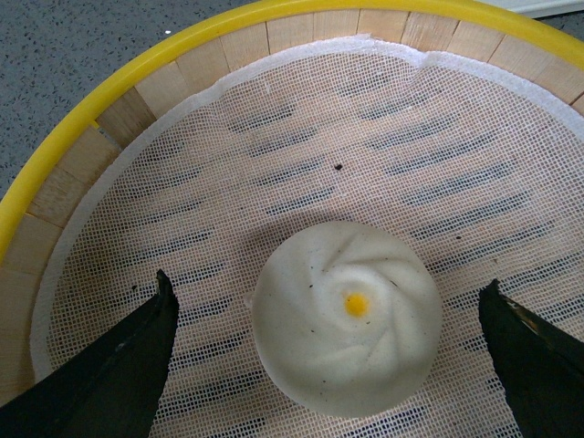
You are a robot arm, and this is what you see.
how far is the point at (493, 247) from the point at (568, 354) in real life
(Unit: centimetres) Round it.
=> That's roughly 7 cm.
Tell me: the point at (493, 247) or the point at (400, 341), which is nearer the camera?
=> The point at (400, 341) is in front.
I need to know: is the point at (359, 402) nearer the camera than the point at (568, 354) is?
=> no
